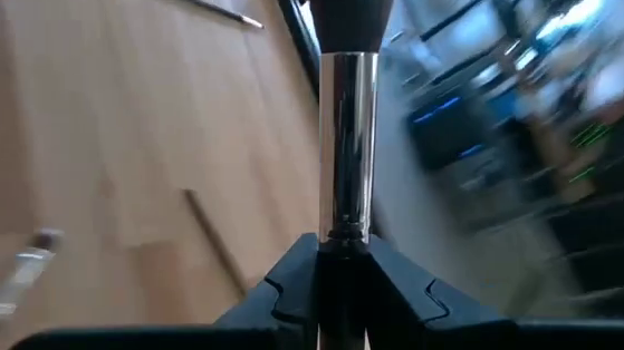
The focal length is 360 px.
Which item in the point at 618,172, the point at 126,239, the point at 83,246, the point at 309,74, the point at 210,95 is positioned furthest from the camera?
the point at 618,172

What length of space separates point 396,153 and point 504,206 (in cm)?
120.1

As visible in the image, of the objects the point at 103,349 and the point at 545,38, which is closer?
the point at 103,349

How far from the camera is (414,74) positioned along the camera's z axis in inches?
139.45

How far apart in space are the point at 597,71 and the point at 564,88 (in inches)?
9.69

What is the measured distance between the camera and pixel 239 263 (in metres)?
0.299

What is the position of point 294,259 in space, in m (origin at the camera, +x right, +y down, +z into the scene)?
(-0.004, 0.020, 0.085)

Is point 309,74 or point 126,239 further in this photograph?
point 309,74

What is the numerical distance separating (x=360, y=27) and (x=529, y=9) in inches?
144.14

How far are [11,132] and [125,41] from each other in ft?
0.412

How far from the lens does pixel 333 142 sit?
0.081 metres

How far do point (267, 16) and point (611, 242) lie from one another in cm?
345.2

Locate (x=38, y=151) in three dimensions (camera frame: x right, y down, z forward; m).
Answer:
(-0.172, -0.015, 0.224)

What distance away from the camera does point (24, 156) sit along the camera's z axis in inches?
8.55

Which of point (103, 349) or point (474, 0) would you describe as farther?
point (474, 0)

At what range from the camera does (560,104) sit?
2.957 meters

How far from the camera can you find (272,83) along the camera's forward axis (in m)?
0.435

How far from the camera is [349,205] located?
84mm

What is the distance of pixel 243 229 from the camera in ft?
1.039

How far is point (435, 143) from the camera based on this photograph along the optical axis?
2942mm

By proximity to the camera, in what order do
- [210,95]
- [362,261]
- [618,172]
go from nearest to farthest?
[362,261], [210,95], [618,172]

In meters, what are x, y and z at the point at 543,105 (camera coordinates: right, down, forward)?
(1.923, -0.580, 3.018)

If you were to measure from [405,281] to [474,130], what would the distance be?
299.7 centimetres
